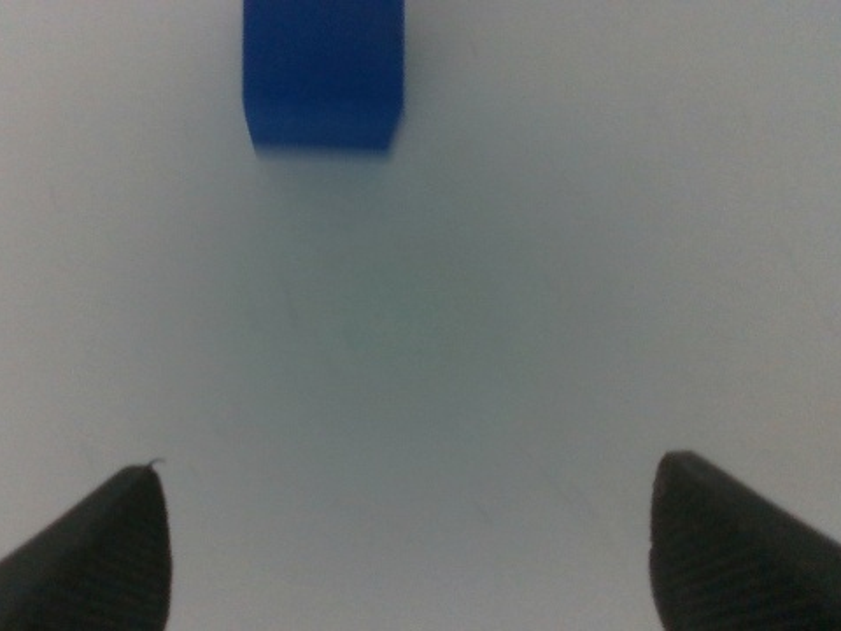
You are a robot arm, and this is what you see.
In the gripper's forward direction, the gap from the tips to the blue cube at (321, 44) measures 170 millimetres.
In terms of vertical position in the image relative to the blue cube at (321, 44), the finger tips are further down.
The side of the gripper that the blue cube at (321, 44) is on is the left.
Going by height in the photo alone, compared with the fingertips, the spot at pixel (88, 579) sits lower.
